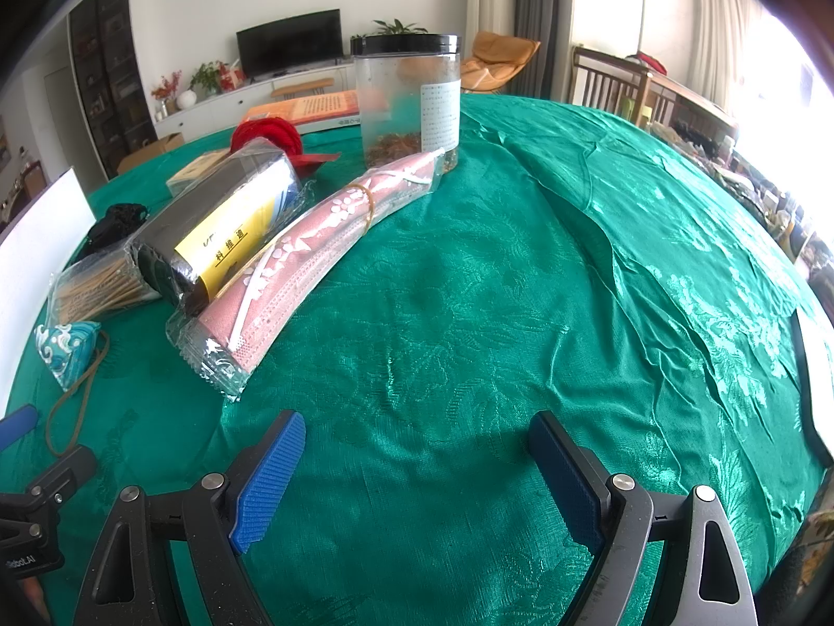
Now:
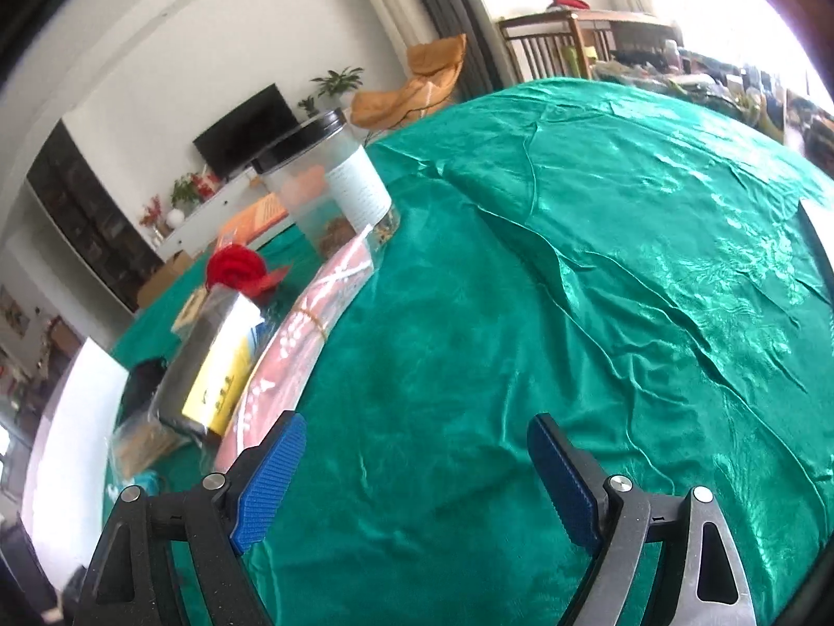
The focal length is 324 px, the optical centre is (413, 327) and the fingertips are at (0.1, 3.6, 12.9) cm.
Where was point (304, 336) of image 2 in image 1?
[355, 215]
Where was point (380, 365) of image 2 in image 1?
[424, 275]
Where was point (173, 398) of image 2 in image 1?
[168, 231]
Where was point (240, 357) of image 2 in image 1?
[260, 217]
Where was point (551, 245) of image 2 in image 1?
[608, 238]
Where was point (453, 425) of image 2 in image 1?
[500, 354]
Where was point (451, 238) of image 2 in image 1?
[510, 196]
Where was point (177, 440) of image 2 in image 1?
[143, 290]
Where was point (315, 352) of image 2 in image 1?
[353, 239]
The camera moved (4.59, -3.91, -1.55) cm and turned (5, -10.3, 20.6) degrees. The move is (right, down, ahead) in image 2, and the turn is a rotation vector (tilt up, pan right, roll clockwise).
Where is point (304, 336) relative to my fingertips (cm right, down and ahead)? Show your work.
Match in image 1: (355, 215)
Lens distortion: small
Corrected for the turn = (355, 215) rotated by (-5, 10.3, -20.6) degrees = (384, 264)
Disparity in x = 384 - 304 = 80 px
Pixels from centre = 384 - 413 = -29 px
Depth = (focal length × move right - pixels from centre × move ahead) / disparity = (324 × 4.59 - (-29) × (-1.55)) / 80 = (1487.16 - 44.95) / 80 = 1442.21 / 80 = 18.0 cm
Right of the camera ≈ -6.3 cm
Down from the camera ≈ 0.5 cm
From the fingertips = (right, down, depth) - fingertips = (-6.3, 0.5, 18.0) - (0.1, 3.6, 12.9) = (-6.4, -3.1, 5.1) cm
Between the fingers? no
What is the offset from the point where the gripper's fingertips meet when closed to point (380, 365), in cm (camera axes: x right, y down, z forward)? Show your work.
Match in image 1: (424, 275)
Lens distortion: small
Corrected for the turn = (424, 275) rotated by (-5, 10.3, -20.6) degrees = (467, 292)
Disparity in x = 467 - 380 = 87 px
Pixels from centre = 467 - 413 = 54 px
Depth = (focal length × move right - pixels from centre × move ahead) / disparity = (324 × 4.59 - 54 × (-1.55)) / 87 = (1487.16 - (-83.7)) / 87 = 1570.86 / 87 = 18.1 cm
Right of the camera = (x - centre x) × depth / focal length = (380 - 413) × 18.1 / 324 = -1.8 cm
Down from the camera = (y - centre y) × depth / focal length = (365 - 327) × 18.1 / 324 = 2.1 cm
From the fingertips = (right, down, depth) - fingertips = (-1.8, 2.1, 18.1) - (0.1, 3.6, 12.9) = (-1.9, -1.5, 5.2) cm
Between the fingers? no
